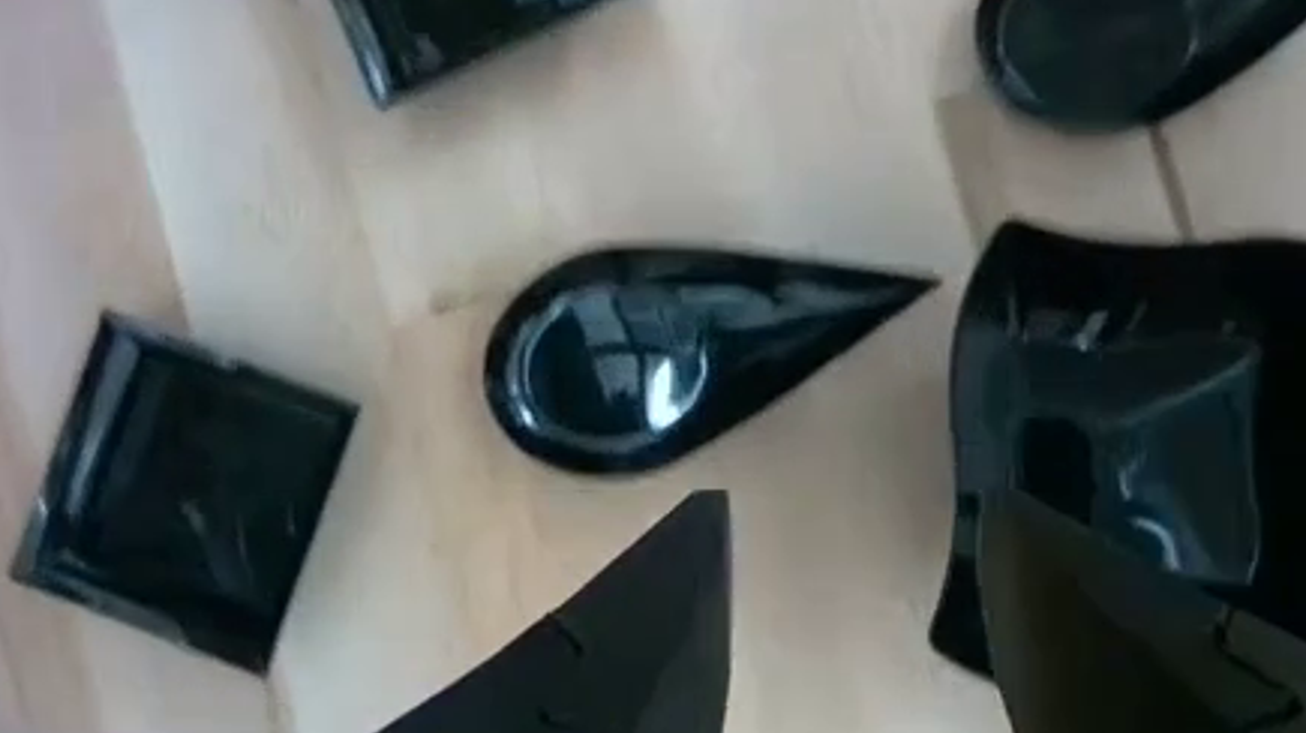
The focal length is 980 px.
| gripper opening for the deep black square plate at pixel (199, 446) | 5.9 cm. |
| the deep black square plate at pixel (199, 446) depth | 21.7 cm. |
